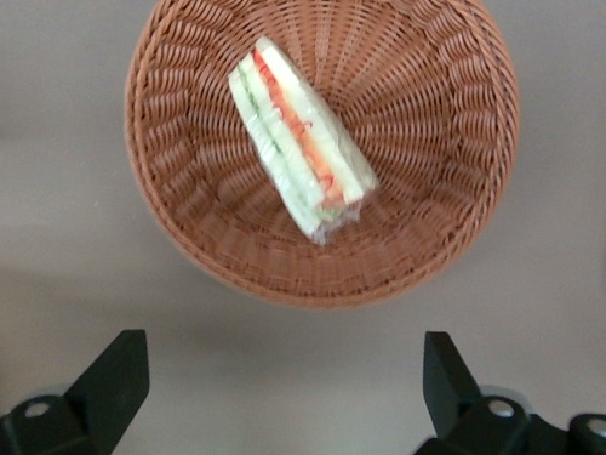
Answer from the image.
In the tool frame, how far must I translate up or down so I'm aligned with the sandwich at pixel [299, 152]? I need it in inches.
It's 2.0in up.
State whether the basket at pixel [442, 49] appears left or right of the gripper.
The basket at pixel [442, 49]? right.
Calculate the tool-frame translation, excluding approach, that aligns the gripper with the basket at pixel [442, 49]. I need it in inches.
The gripper should go 4.1in right and 4.9in up.
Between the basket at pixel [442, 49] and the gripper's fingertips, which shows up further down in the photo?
In the photo, the gripper's fingertips appear further down.
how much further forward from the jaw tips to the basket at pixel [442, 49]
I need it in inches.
Approximately 8.7in.
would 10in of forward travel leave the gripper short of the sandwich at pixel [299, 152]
nope
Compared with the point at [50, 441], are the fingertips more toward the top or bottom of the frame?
The fingertips are closer to the top edge than the point at [50, 441].
